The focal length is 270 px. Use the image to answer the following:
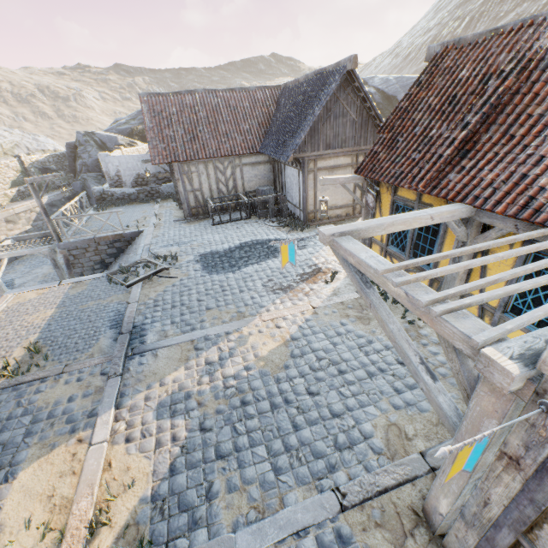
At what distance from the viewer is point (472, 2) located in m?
76.2

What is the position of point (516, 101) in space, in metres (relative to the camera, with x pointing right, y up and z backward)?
(4.46, 3.17, -5.04)

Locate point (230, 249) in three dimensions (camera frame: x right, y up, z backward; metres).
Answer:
(-1.75, 0.99, -11.09)

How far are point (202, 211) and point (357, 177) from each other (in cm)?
966

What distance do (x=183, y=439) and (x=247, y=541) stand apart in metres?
1.75

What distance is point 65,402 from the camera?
5.36 metres

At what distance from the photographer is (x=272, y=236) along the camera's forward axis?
470 inches

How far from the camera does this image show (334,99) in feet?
34.7

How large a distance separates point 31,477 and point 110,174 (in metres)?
19.2

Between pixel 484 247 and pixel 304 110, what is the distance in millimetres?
10328

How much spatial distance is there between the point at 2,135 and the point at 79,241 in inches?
1126

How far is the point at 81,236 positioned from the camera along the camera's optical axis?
525 inches

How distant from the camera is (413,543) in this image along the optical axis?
3285 millimetres

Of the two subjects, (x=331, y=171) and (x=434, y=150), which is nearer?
(x=434, y=150)

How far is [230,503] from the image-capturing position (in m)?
3.76

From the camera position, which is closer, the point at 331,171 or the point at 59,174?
the point at 331,171

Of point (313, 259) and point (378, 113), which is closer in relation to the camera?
point (313, 259)

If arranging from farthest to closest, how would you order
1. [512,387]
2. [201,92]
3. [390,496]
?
[201,92]
[390,496]
[512,387]

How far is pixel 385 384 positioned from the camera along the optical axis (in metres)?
5.18

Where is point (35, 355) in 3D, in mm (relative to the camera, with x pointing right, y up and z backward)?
(-5759, -1975, -6617)

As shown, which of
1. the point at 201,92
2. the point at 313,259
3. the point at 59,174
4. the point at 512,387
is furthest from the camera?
the point at 201,92

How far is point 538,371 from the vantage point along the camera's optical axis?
6.21 ft

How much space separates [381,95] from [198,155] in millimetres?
21494
